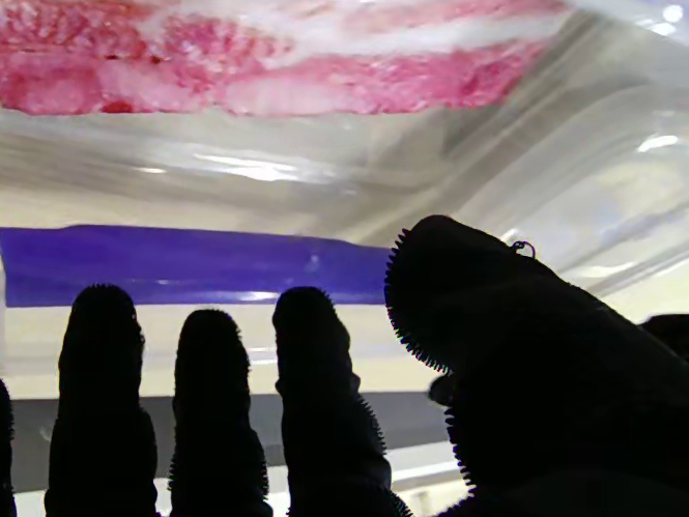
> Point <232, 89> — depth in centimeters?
15.6 centimetres
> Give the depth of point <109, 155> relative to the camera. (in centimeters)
17.2 centimetres
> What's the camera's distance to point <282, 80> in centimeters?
16.0 centimetres
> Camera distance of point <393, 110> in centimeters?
19.0 centimetres
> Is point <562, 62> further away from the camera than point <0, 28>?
yes
